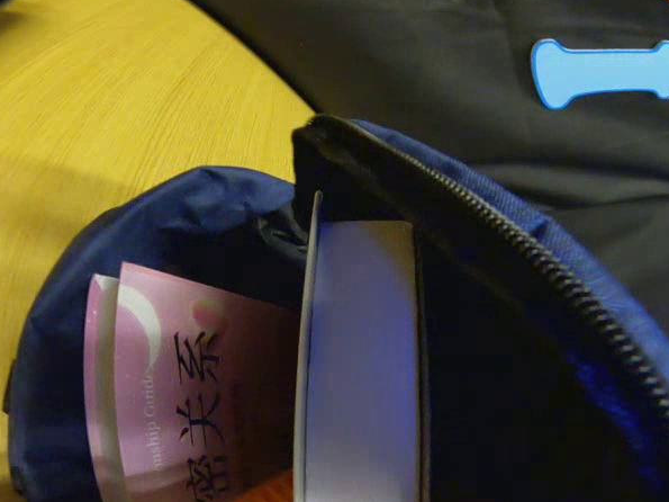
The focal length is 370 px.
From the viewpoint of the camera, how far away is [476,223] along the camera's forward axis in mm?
74

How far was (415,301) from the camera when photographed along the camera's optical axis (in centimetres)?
9.4

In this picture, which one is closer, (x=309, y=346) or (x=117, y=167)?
(x=309, y=346)

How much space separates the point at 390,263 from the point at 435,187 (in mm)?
31

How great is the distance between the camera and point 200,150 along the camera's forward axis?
309 mm

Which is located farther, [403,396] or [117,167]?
[117,167]

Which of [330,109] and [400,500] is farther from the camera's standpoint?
[330,109]

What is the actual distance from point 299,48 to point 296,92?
0.101 m

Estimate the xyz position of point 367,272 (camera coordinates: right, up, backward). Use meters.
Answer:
(0.009, -0.007, -0.101)

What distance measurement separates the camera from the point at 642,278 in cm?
45.5

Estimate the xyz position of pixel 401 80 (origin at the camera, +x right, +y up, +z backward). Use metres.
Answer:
(0.085, 0.275, -0.447)

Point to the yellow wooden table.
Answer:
(19, 186)

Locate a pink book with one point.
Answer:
(178, 390)

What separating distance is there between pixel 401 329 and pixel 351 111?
502mm

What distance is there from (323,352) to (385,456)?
0.034 meters

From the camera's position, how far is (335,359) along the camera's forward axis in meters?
0.087

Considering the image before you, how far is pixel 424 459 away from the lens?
2.77 inches

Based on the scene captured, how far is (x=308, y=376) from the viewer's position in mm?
85

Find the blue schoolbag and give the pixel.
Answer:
[605, 355]

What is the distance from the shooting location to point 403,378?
8.3 centimetres
